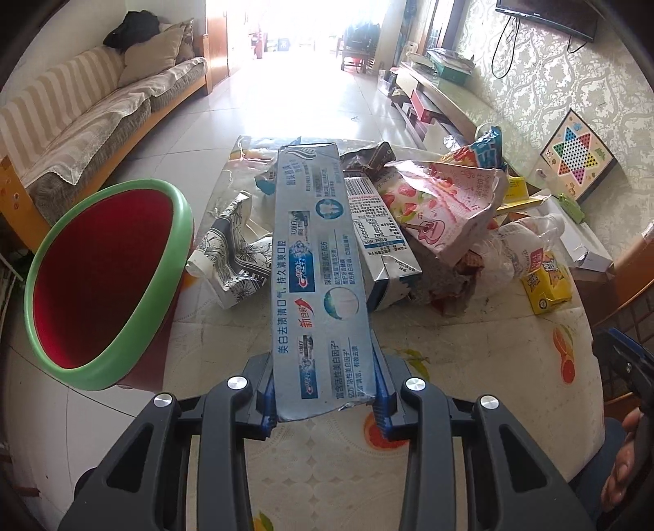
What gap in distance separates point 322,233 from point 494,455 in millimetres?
105

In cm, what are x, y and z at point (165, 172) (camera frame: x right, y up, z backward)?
(-77.4, 49.3, -94.9)

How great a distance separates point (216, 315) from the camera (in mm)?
187

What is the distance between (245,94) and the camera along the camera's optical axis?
1549mm

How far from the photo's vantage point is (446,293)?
0.188 m

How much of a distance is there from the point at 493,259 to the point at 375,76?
3141mm

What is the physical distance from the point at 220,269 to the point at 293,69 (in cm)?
304.2

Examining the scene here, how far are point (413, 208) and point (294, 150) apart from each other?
0.325 ft

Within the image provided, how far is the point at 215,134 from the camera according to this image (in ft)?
3.770

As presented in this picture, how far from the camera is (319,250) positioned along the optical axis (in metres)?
0.106

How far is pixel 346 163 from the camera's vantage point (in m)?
0.237

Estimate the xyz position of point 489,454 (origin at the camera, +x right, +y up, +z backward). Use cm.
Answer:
(4.1, -4.5, -4.1)

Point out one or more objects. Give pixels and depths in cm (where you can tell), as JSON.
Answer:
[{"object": "bin", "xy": [102, 278]}, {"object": "long pale-blue toothpaste box", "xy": [319, 278], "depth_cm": 10.0}, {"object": "crushed black-and-white flowered carton", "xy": [233, 262], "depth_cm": 18.2}, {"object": "pink strawberry-print bag", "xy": [442, 204], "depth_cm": 16.0}, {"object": "white-and-blue carton", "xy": [380, 245], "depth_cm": 17.4}]

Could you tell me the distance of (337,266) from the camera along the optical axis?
10.3 centimetres

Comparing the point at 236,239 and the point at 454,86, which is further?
the point at 454,86

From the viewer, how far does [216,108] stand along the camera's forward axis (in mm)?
1372

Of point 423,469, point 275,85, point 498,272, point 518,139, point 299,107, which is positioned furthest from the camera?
point 275,85

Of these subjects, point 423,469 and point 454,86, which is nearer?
point 423,469
